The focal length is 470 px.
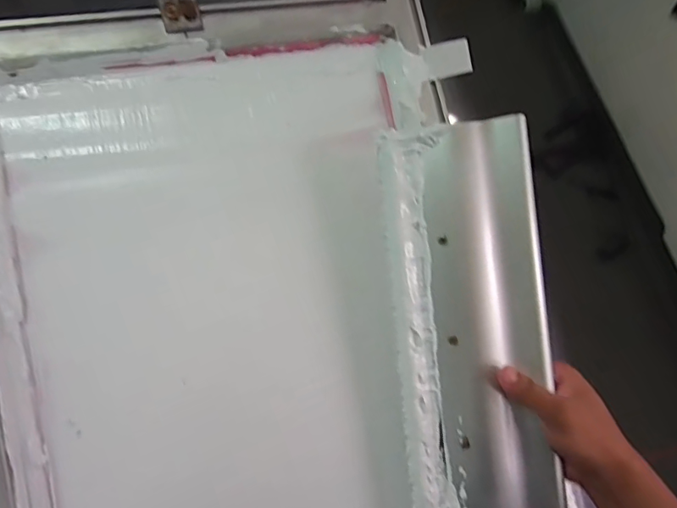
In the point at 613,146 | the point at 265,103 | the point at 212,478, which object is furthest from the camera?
the point at 613,146

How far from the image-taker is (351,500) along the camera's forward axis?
489 millimetres

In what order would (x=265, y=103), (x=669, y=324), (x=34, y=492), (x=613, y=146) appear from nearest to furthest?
1. (x=34, y=492)
2. (x=265, y=103)
3. (x=669, y=324)
4. (x=613, y=146)

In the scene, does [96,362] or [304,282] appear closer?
[96,362]

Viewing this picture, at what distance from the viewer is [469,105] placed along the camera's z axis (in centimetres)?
230.8

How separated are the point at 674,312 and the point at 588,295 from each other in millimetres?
250

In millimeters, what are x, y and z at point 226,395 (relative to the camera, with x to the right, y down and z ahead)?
(-122, 155, 505)

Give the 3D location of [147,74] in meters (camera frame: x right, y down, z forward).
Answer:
(-0.198, -0.186, 0.493)

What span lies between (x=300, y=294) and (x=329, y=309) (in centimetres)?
3.7

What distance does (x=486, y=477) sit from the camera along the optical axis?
43.7 cm

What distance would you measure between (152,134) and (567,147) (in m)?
1.73

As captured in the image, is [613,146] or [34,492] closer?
[34,492]

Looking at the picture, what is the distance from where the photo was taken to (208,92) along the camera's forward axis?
50.9 centimetres

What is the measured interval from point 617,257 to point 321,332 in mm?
1523

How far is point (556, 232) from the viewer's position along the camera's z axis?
5.571ft

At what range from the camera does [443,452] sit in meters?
0.44

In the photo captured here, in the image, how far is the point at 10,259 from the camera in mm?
431

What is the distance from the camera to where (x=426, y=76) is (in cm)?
53.8

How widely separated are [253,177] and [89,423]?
0.985 ft

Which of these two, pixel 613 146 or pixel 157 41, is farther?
pixel 613 146

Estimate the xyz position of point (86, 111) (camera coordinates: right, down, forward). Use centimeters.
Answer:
(-25.4, -14.3, 47.4)

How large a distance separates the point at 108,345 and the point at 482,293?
371 millimetres

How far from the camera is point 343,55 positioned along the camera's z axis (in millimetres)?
544
